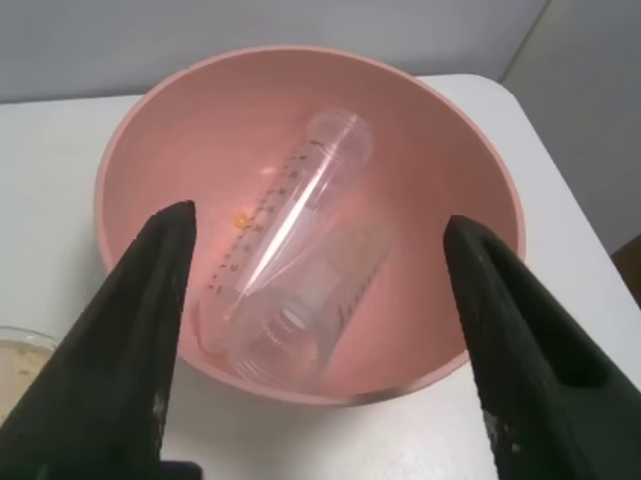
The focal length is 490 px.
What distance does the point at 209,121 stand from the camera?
206 mm

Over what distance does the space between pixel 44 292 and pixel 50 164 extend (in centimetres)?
7.1

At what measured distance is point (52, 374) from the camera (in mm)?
77

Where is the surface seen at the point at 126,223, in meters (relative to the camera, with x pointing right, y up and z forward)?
(-0.068, 0.006, 0.166)

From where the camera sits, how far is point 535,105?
400 millimetres

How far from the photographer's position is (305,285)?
22.1cm

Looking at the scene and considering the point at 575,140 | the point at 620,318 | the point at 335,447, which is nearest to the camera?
the point at 335,447

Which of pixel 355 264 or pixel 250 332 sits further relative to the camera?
pixel 355 264

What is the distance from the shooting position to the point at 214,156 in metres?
0.214

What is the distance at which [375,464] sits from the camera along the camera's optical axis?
0.196 meters

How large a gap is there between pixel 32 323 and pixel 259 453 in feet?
0.362

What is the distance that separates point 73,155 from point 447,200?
0.184 meters

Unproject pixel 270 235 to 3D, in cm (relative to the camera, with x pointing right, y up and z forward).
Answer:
(-2.3, 0.2, 22.6)

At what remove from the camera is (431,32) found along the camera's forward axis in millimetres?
307

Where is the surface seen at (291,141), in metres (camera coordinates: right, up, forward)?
(-0.014, 0.045, 0.227)

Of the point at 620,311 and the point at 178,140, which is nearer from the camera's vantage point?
the point at 178,140

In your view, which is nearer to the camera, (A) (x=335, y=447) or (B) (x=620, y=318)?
(A) (x=335, y=447)

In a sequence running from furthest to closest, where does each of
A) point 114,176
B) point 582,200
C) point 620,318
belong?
1. point 582,200
2. point 620,318
3. point 114,176

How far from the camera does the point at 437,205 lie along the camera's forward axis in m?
0.216

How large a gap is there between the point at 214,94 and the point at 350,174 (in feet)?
0.234

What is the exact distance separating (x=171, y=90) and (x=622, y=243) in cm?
74.7

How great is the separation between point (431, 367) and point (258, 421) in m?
0.077

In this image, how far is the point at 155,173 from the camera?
18.9 centimetres
